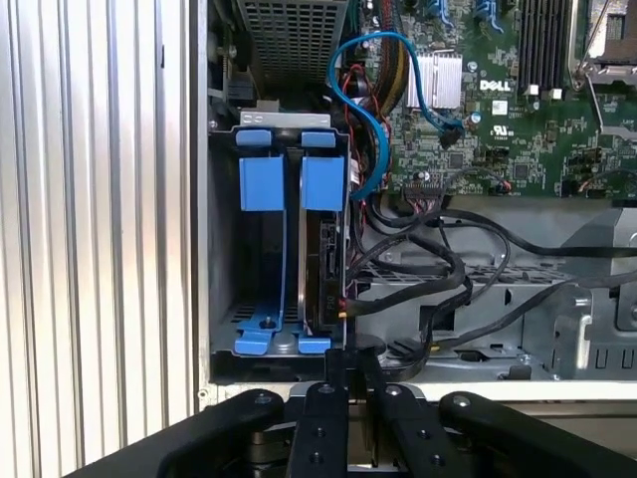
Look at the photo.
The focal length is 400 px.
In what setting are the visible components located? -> The components are inside an open computer case.
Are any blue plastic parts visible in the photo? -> Yes, there are.
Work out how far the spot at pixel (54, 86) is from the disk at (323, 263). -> 28.9 centimeters.
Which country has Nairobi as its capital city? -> Kenya
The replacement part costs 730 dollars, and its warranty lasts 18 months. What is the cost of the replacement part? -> The replacement part costs 730 dollars.
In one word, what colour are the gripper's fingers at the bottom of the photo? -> Black
